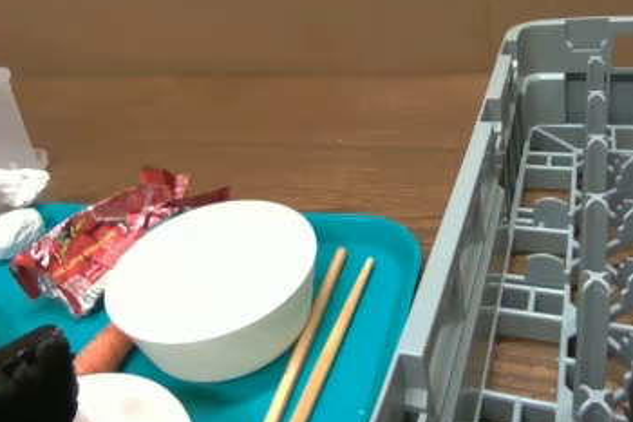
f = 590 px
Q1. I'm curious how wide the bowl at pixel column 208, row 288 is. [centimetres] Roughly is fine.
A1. 11 centimetres

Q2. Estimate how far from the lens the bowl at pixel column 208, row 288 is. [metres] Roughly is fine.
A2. 0.33 metres

